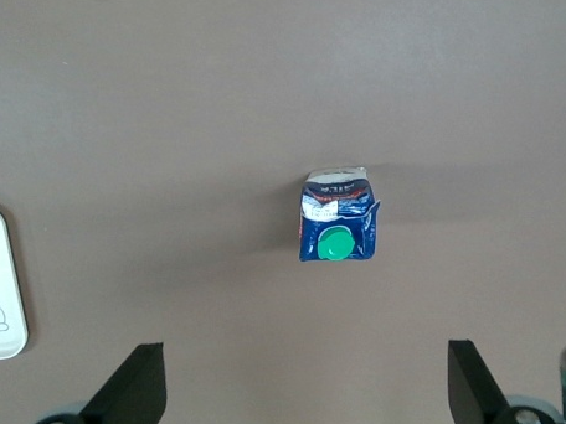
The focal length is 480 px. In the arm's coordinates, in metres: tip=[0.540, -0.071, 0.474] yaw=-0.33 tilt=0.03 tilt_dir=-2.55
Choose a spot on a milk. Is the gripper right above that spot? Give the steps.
Milk: at (336, 220)
Going straight down, the gripper lands at: (329, 191)
Gap right in the image ≈ 0.008 m
Gap up in the image ≈ -0.020 m
Image right, in the arm's axes = (cos(yaw), sin(yaw)) = (cos(-0.33), sin(-0.33)) = (0.946, -0.324)
Image up, in the arm's axes = (-sin(yaw), cos(yaw)) = (0.324, 0.946)
Move = gap right × image right + gap up × image up = 0.008 × (0.946, -0.324) + (-0.020) × (0.324, 0.946) = (0.001, -0.022) m
Target = tip + move = (0.540, -0.071) + (0.001, -0.022) = (0.541, -0.093) m
Distance to move = √(0.001² + (-0.022)²) = 0.022 m
Lined up (within 0.02 m)? 0.022 ≥ 0.02, so no
